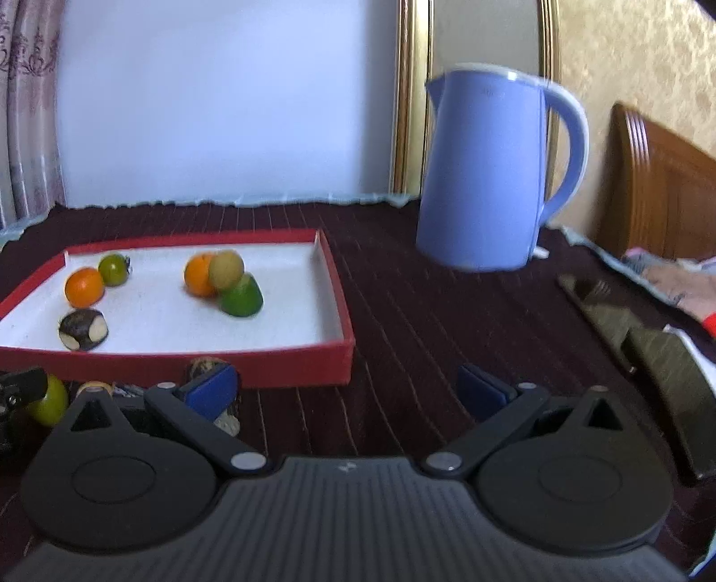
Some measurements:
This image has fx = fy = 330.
[INFO] farther one between pixel column 557, row 45 and pixel column 444, row 204: pixel column 557, row 45
[INFO] d_depth(pixel column 411, row 285, pixel column 386, row 416): 14.0 centimetres
[INFO] pixel column 138, row 315 camera depth: 24.6 centimetres
[INFO] farther of pixel column 332, row 97 and pixel column 462, row 319: pixel column 332, row 97
[INFO] estimated 3D distance, pixel column 386, row 416 to pixel column 411, row 285: 16.2 centimetres
[INFO] estimated 3D distance, pixel column 332, row 97 to pixel column 557, row 45: 62.0 centimetres
